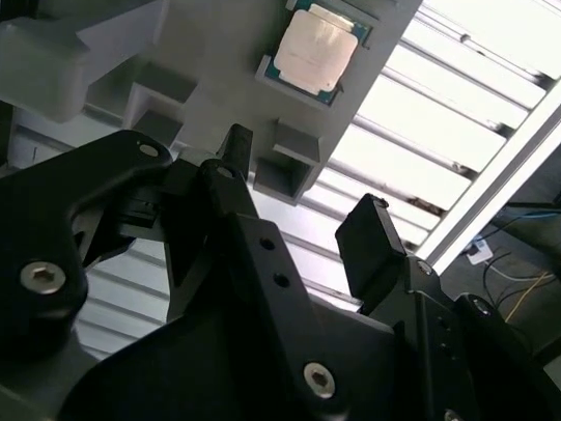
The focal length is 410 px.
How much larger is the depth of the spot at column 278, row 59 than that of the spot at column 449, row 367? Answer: 172 mm.
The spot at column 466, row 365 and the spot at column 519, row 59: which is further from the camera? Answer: The spot at column 519, row 59.
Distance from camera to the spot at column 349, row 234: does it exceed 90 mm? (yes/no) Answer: Yes.
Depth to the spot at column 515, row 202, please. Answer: 1209 mm.
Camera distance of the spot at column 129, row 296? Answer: 401 mm.
